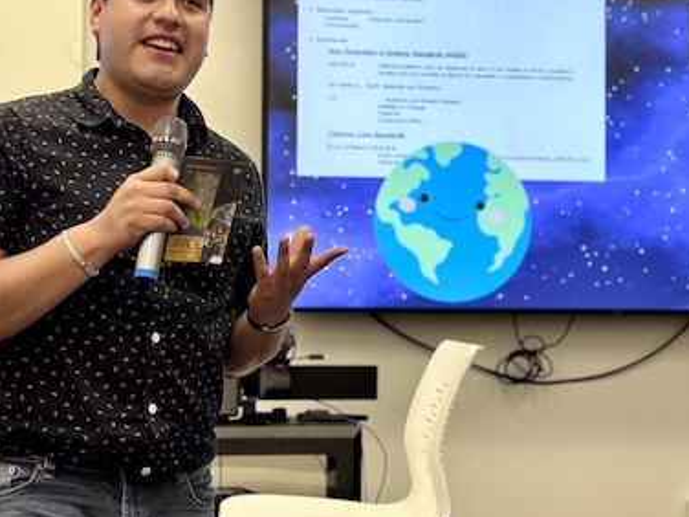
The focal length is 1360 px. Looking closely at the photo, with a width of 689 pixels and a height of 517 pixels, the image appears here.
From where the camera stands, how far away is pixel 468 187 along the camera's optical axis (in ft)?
13.7

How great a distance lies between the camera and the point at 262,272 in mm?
1691

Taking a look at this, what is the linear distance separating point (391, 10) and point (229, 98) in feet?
1.87

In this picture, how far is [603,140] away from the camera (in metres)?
4.25

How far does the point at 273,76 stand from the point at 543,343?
3.93 feet

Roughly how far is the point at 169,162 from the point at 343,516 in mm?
1798

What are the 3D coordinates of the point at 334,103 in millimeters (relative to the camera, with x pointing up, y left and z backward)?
(472, 31, -4157)

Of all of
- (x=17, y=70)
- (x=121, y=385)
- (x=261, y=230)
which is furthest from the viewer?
(x=17, y=70)

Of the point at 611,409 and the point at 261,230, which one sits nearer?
the point at 261,230

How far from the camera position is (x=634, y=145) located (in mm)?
4247

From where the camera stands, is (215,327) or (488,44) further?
(488,44)

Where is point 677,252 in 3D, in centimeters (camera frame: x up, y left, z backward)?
(2, -104, -424)

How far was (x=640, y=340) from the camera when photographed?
14.3 feet

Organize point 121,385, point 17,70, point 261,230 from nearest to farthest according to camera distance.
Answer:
point 121,385 → point 261,230 → point 17,70

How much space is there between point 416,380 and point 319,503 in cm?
109

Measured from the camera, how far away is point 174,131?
5.09 feet

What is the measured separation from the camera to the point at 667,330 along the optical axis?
4.36 m

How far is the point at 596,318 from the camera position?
14.3 feet

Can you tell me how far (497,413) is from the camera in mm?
4316

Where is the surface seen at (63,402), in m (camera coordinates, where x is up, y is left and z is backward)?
(-0.15, 0.30, -1.46)

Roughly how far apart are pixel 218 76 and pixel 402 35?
23.0 inches

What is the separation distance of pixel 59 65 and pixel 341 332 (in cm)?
118

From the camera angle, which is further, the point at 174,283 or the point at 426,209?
the point at 426,209
